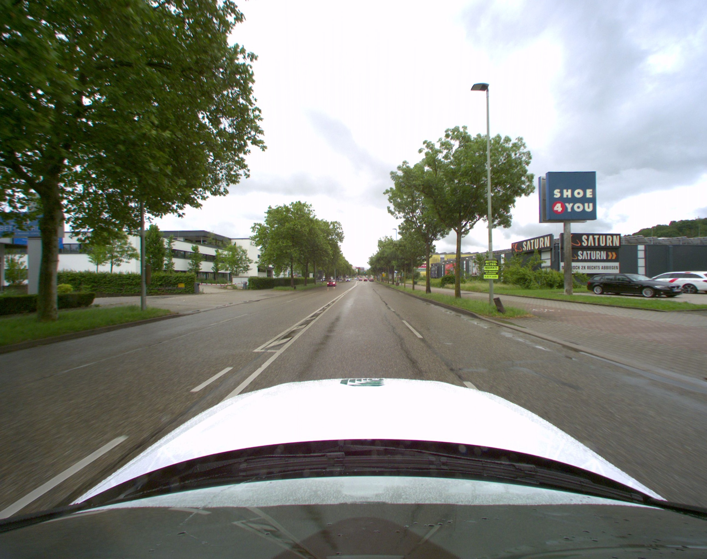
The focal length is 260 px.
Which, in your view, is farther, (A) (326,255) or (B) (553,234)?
(A) (326,255)

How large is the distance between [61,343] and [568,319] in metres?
15.4

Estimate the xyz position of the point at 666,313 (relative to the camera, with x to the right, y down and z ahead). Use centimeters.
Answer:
(1117, 126, 960)

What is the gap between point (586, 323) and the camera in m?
8.13

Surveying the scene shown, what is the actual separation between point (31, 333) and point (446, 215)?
17.9 m

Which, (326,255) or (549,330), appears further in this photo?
(326,255)

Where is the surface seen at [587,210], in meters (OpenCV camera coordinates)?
(14.32, -4.18, 16.57)

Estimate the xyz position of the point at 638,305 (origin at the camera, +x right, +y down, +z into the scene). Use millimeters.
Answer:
(11769, 1158, 11101)

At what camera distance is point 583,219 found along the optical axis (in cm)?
1728

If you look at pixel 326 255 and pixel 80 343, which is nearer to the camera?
pixel 80 343

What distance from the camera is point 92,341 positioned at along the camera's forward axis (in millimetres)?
7380

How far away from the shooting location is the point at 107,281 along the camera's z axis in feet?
81.9

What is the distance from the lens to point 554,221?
686 inches

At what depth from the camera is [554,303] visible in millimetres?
13813

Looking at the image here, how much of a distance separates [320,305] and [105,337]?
8.80 metres

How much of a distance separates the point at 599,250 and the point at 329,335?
37476 mm

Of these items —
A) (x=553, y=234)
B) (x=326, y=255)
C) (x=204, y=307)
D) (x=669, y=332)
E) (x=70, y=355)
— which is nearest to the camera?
(x=70, y=355)

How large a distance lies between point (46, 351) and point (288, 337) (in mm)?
5642

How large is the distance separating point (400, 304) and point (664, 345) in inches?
426

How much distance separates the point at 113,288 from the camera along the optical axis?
2499cm

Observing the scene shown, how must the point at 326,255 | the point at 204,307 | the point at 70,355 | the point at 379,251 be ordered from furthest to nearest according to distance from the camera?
the point at 379,251 → the point at 326,255 → the point at 204,307 → the point at 70,355

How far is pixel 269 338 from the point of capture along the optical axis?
21.9 ft

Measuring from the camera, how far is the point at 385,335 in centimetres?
718
